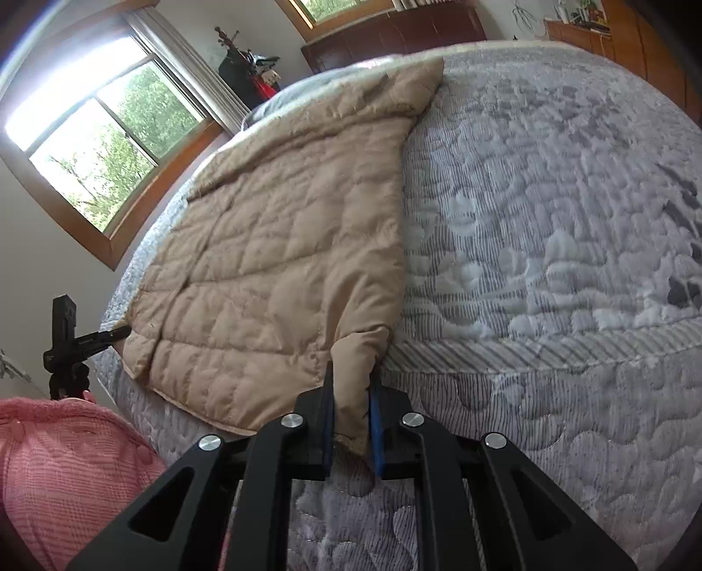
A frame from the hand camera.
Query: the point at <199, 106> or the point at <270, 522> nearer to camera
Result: the point at <270, 522>
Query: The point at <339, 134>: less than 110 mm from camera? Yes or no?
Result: no
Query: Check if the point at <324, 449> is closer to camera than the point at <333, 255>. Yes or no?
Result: yes
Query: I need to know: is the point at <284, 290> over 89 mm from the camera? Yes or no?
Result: yes
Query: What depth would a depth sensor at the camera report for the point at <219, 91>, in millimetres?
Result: 1528 mm
